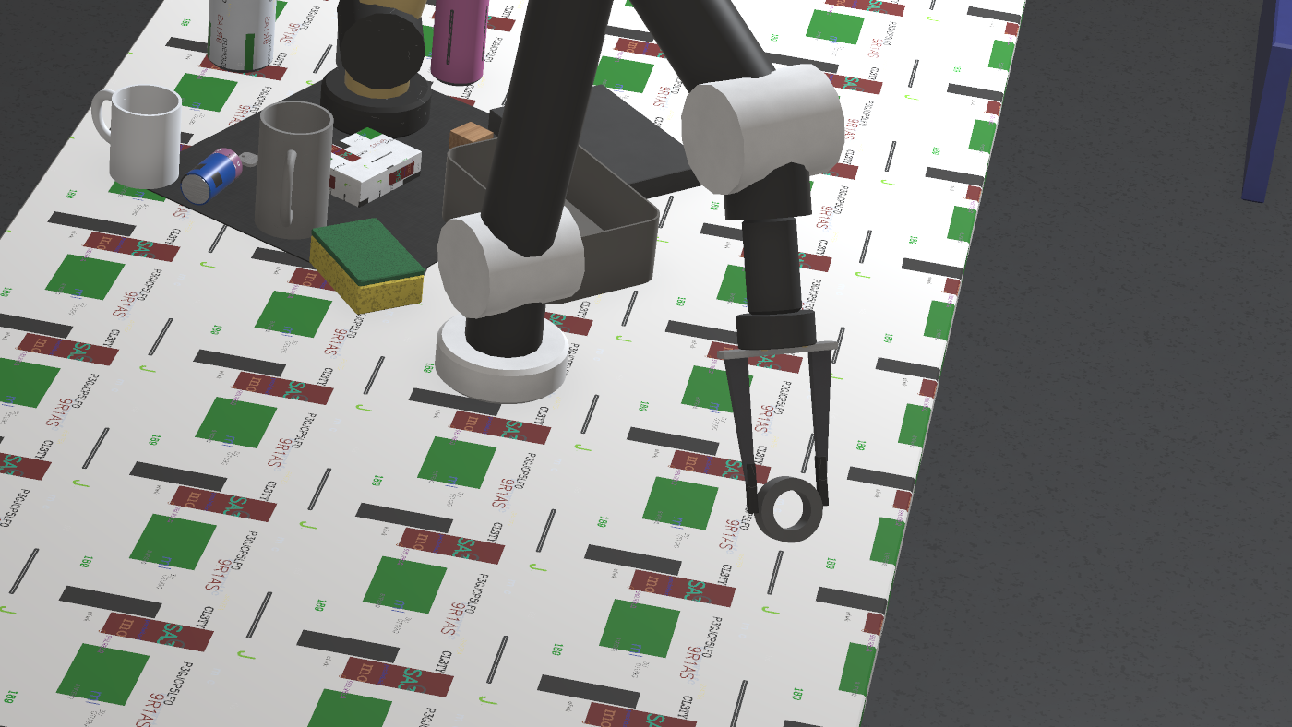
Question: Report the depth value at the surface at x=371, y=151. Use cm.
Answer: Approx. 375 centimetres.

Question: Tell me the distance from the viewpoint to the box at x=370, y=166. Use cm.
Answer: Approx. 373 centimetres.

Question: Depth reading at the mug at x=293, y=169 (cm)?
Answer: Approx. 358 centimetres.

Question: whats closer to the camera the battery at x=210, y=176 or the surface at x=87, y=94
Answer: The battery at x=210, y=176.

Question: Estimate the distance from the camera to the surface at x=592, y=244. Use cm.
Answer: Approx. 358 centimetres.

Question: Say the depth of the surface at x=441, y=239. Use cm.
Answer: Approx. 342 centimetres.

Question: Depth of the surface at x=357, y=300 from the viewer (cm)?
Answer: Approx. 353 centimetres.

